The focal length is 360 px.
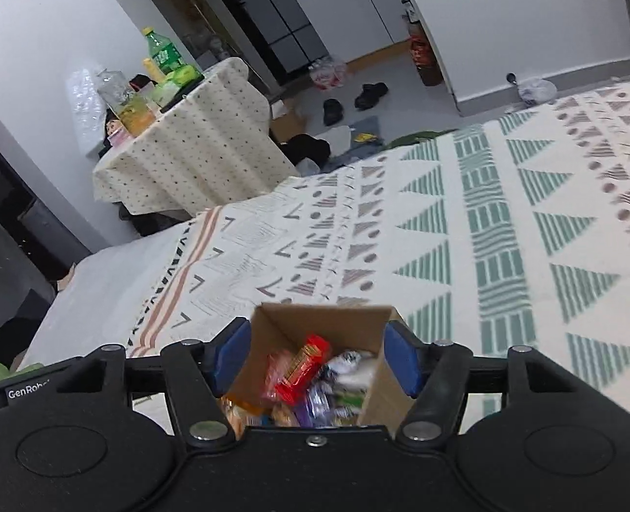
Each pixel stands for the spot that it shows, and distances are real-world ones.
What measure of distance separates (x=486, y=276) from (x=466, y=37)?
4.129 ft

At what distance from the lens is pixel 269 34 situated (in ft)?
9.41

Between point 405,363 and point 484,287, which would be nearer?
point 405,363

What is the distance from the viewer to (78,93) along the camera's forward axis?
144.6cm

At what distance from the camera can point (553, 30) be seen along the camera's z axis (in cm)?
100.6

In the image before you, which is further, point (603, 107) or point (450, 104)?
point (450, 104)

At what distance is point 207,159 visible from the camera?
0.91 m

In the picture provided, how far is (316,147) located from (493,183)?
135.6 centimetres

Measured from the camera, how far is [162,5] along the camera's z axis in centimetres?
242.9

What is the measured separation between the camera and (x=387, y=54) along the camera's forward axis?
2.34 m

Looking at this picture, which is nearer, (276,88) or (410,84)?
(410,84)

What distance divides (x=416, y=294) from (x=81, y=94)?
1894mm

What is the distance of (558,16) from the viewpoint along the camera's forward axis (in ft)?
3.13

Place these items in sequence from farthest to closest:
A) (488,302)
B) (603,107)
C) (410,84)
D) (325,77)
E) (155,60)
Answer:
(325,77), (410,84), (155,60), (603,107), (488,302)

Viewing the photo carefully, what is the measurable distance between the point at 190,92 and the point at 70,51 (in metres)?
1.26

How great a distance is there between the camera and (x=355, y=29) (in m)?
2.27

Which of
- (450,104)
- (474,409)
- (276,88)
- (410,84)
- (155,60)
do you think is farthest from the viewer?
(276,88)

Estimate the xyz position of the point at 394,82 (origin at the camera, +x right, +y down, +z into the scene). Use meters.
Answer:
(0.486, -1.045, 1.989)

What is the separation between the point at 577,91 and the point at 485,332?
1403mm

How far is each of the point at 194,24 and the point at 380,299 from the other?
334.1 cm

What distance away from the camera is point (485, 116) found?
1.32 metres

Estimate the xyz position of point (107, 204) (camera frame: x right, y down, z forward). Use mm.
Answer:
(-1053, -252, 1616)

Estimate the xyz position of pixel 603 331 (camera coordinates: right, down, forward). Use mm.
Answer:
(258, 72, 245)
